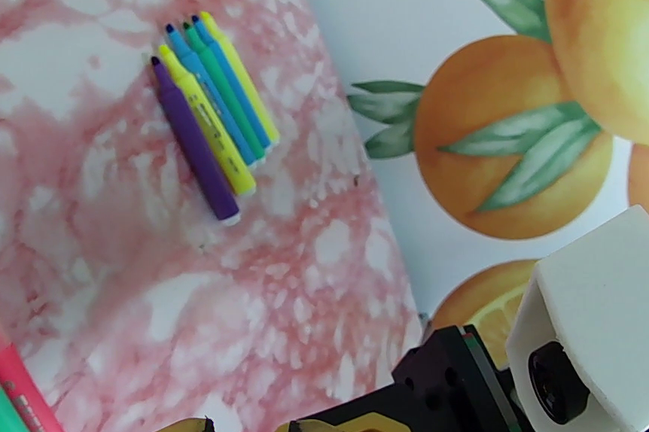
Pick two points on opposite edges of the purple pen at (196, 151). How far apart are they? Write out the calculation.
Real size ≈ 12.2 cm
Edge pixels: (151, 57), (232, 223)
Size in the image = sqrt((232 - 151)^2 + (223 - 57)^2) = 185 px
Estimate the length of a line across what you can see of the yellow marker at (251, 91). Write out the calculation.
Real size ≈ 11.9 cm
Edge pixels: (205, 11), (279, 140)
Size in the image = sqrt((279 - 205)^2 + (140 - 11)^2) = 149 px
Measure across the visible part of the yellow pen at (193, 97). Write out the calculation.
Real size ≈ 11.9 cm
Edge pixels: (164, 44), (248, 194)
Size in the image = sqrt((248 - 164)^2 + (194 - 44)^2) = 172 px
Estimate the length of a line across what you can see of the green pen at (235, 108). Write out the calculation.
Real size ≈ 11.5 cm
Edge pixels: (186, 22), (263, 156)
Size in the image = sqrt((263 - 186)^2 + (156 - 22)^2) = 155 px
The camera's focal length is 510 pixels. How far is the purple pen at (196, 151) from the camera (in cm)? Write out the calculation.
Depth = focal length * real size / size in the image = 510 * 12.2 / 185 = 33.6 cm
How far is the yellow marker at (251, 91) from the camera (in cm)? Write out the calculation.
Depth = focal length * real size / size in the image = 510 * 11.9 / 149 = 40.7 cm
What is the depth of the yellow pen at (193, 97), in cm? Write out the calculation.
Depth = focal length * real size / size in the image = 510 * 11.9 / 172 = 35.3 cm
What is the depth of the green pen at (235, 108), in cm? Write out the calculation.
Depth = focal length * real size / size in the image = 510 * 11.5 / 155 = 37.8 cm
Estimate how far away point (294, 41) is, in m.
0.525
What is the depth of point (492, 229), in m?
0.619
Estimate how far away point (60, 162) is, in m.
0.249
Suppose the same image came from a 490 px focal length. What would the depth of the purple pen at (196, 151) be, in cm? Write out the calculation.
Depth = focal length * real size / size in the image = 490 * 12.2 / 185 = 32.3 cm
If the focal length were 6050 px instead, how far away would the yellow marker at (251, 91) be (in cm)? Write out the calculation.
Depth = focal length * real size / size in the image = 6050 * 11.9 / 149 = 483.2 cm
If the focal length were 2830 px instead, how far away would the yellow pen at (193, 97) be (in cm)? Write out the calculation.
Depth = focal length * real size / size in the image = 2830 * 11.9 / 172 = 195.8 cm
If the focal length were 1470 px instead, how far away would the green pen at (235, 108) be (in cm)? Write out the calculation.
Depth = focal length * real size / size in the image = 1470 * 11.5 / 155 = 109.1 cm
